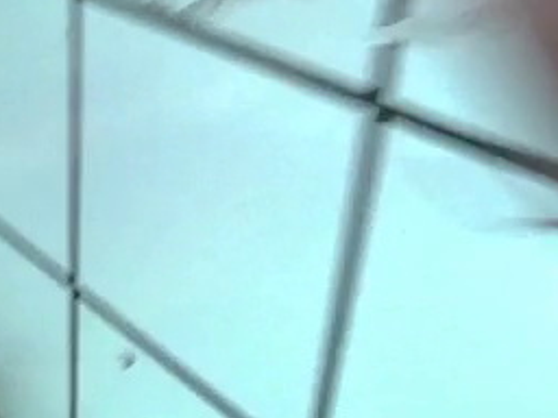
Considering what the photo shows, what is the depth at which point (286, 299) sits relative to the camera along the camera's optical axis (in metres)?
0.208

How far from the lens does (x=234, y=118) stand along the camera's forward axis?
0.200 metres

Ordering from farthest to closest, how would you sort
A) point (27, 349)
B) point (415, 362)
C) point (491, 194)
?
1. point (27, 349)
2. point (415, 362)
3. point (491, 194)

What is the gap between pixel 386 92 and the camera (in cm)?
17.0

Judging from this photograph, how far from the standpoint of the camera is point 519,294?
6.49 inches

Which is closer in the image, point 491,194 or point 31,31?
point 491,194

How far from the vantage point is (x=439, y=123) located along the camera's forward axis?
165mm

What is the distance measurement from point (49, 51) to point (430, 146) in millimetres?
127

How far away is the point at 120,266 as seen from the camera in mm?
253

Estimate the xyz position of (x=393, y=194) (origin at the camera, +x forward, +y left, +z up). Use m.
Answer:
(0.177, -0.022, 0.003)

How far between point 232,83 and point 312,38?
0.027 meters

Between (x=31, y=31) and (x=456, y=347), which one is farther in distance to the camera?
(x=31, y=31)

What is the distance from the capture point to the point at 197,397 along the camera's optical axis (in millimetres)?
246

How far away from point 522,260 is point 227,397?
10.2 centimetres

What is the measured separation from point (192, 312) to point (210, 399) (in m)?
0.026

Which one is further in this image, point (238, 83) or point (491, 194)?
point (238, 83)

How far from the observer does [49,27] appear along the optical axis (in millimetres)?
241

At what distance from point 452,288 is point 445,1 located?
0.055m

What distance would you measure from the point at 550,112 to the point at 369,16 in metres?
0.038

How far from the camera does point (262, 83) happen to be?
0.626 ft

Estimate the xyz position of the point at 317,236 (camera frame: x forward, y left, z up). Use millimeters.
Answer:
(195, -8, -6)

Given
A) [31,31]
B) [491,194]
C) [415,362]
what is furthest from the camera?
[31,31]

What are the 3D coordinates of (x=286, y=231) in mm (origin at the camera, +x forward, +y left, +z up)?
(201, -1, -5)
